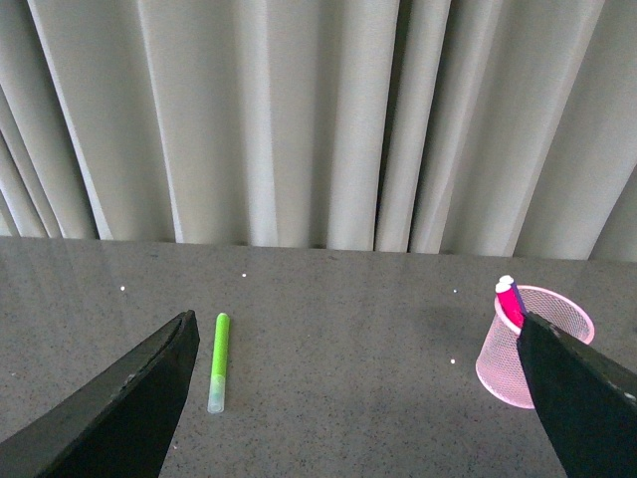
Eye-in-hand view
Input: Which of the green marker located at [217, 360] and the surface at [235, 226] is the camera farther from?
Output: the surface at [235, 226]
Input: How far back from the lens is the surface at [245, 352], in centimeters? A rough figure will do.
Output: 46 cm
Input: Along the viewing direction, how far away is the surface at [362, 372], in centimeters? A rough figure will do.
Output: 44 cm
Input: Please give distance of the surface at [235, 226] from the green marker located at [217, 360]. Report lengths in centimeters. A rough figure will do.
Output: 30 cm
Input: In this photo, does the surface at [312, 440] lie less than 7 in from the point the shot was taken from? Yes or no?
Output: no
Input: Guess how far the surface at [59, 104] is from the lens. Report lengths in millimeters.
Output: 547 mm
